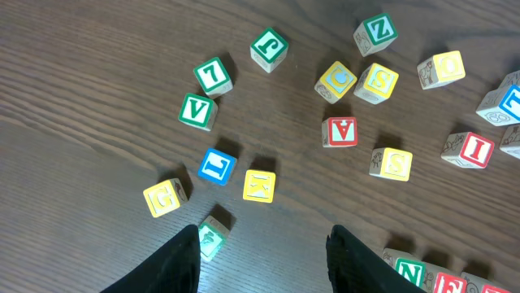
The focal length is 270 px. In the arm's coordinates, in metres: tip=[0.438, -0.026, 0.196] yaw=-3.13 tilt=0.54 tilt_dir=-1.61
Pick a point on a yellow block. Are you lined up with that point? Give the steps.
Yellow block: pixel (261, 179)
Going straight down, the gripper lands at: (255, 195)
Gap right in the image: about 0.005 m
Gap up in the image: about 0.017 m
Image right, in the arm's axes = (cos(yaw), sin(yaw)) = (cos(-3.13), sin(-3.13)) = (-1.000, -0.012)
Image up, in the arm's axes = (-sin(yaw), cos(yaw)) = (0.012, -1.000)
Move = gap right * image right + gap up * image up = 0.005 * (-1.000, -0.012) + 0.017 * (0.012, -1.000) = (-0.005, -0.017) m
New position = tip + move = (0.438, -0.026) + (-0.005, -0.017) = (0.433, -0.043) m
Distance to move = sqrt((-0.005)^2 + (-0.017)^2) = 0.018 m
Lined up (within 0.02 m)? 0.018 < 0.02, so yes
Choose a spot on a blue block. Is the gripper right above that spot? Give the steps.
Blue block: pixel (217, 166)
Going straight down, the gripper lands at: (255, 195)
Gap right in the image: about -0.039 m
Gap up in the image: about 0.029 m
Image right, in the arm's axes = (cos(yaw), sin(yaw)) = (cos(-3.13), sin(-3.13)) = (-1.000, -0.012)
Image up, in the arm's axes = (-sin(yaw), cos(yaw)) = (0.012, -1.000)
Move = gap right * image right + gap up * image up = -0.039 * (-1.000, -0.012) + 0.029 * (0.012, -1.000) = (0.039, -0.029) m
New position = tip + move = (0.438, -0.026) + (0.039, -0.029) = (0.477, -0.055) m
Distance to move = sqrt(0.039^2 + (-0.029)^2) = 0.049 m
Lined up (within 0.02 m)? 0.049 >= 0.02, so no
